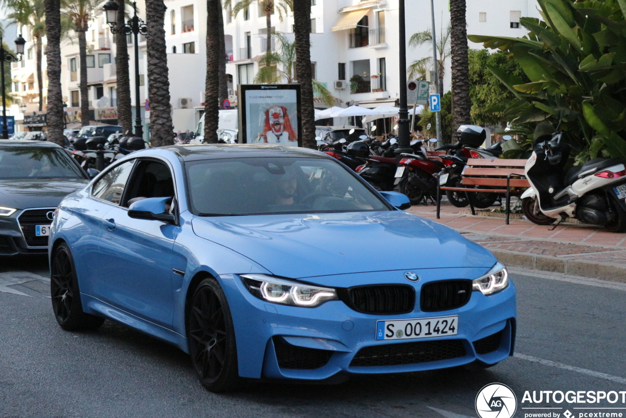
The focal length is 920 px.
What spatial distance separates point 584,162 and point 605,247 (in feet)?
8.51

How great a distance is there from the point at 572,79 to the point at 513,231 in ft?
8.89

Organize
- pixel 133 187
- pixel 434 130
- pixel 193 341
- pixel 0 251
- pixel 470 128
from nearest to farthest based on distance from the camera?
pixel 193 341 → pixel 133 187 → pixel 0 251 → pixel 470 128 → pixel 434 130

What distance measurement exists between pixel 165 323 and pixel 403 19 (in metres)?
14.8

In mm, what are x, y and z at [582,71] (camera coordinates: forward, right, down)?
(12988, 3796, -1939)

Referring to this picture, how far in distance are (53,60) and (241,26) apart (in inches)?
1601

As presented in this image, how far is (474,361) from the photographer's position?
501cm

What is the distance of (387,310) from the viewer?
15.5 ft

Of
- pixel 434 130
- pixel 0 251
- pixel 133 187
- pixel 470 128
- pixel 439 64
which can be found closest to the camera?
pixel 133 187

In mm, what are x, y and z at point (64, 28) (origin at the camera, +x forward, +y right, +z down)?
(78089, -21160, -15310)

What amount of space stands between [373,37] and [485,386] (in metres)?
57.4

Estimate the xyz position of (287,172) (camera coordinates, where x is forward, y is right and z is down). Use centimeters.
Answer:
(621, -17, -25)

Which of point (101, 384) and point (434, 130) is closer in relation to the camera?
point (101, 384)

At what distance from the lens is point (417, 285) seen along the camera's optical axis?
4.76m

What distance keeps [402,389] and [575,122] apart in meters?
9.87

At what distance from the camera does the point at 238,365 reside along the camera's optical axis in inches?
191

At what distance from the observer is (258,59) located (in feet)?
220

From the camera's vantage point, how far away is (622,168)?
38.9ft

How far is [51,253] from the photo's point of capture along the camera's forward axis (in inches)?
296

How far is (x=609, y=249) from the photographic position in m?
10.6

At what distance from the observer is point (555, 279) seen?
377 inches

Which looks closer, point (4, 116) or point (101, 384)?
point (101, 384)

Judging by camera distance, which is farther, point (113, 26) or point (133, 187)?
point (113, 26)
